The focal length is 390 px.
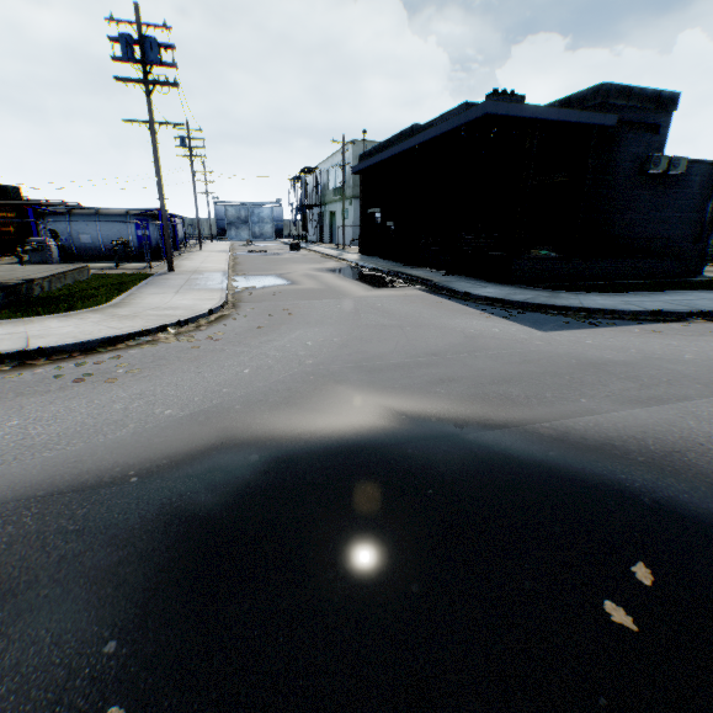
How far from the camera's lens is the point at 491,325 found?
9.42 meters

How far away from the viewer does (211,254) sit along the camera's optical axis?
29.7m

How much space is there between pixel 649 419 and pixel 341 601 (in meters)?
4.44

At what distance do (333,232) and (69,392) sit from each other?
47.5 metres

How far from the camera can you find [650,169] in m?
15.9

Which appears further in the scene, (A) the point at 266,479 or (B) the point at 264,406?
(B) the point at 264,406

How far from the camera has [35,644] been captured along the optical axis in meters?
2.13

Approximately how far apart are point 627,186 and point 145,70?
20.0 m

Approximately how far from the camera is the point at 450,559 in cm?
273

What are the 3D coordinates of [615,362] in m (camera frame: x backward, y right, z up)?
(-6.88, 4.48, -0.11)

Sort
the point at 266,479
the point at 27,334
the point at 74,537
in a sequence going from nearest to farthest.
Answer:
the point at 74,537
the point at 266,479
the point at 27,334

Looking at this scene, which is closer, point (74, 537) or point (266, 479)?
point (74, 537)

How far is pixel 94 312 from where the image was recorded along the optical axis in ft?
30.9

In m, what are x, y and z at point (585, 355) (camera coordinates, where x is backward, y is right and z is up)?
(-7.27, 4.19, 0.02)

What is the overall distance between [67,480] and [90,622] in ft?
5.56

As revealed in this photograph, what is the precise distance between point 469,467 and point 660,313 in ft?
31.9

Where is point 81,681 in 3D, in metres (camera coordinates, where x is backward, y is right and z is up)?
(-1.96, -1.38, -1.63)

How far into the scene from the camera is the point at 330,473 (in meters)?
3.67

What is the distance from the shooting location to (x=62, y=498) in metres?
3.28

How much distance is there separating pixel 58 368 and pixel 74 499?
3.92 m

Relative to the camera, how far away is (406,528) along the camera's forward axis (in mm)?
3003

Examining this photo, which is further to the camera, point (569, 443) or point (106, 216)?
point (106, 216)

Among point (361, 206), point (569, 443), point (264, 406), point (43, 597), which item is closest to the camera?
point (43, 597)
